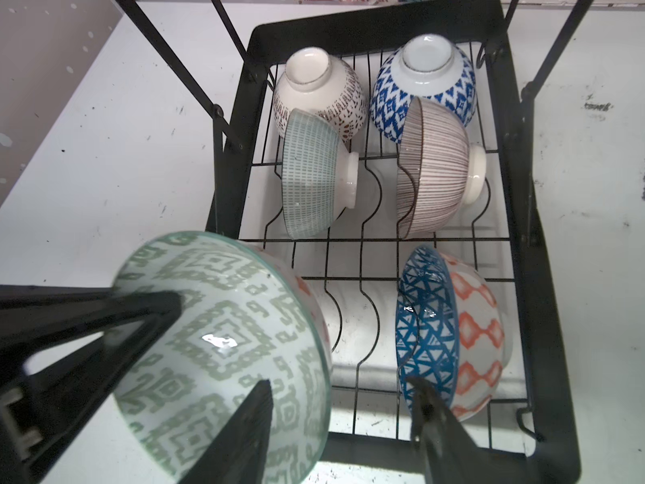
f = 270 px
Which one is less deep in the scene, the green-patterned bowl seen at [226, 344] or the blue-triangle bowl seen at [427, 334]? Reply in plain English.

The green-patterned bowl, I think.

Could you estimate how far the rack seen at [543, 293] is from the camera? Reply in plain English.

The rack seen at [543, 293] sits about 7.5 inches away.

Which of these two is further from the camera: the surface at [166, 424], the surface at [279, 461]? Reply in plain English.

That's the surface at [166, 424].

Determine whether the surface at [584, 380] is positioned at a distance of less than 4 inches from the camera. Answer yes or no.

no

Give an estimate of the distance between the blue-triangle bowl seen at [427, 334] and the rack seen at [543, 293]. Reply in plain English.

About 3.7 inches, straight-line.

